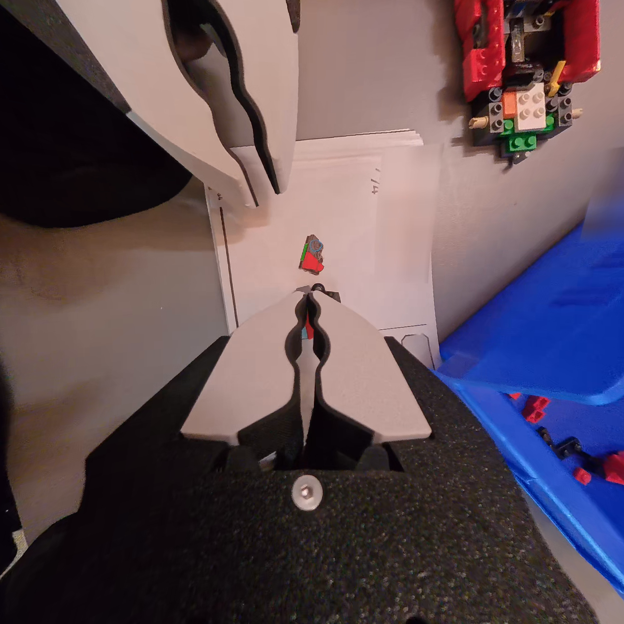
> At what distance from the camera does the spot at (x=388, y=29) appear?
Approximately 6.0 in
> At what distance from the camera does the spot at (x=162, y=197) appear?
Approximately 5.9 in
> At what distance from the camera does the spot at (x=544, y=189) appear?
Approximately 6.5 in
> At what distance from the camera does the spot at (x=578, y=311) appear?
Approximately 3.8 in
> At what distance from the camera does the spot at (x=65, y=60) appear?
Approximately 3.0 in
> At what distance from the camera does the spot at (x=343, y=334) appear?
Approximately 3.8 in
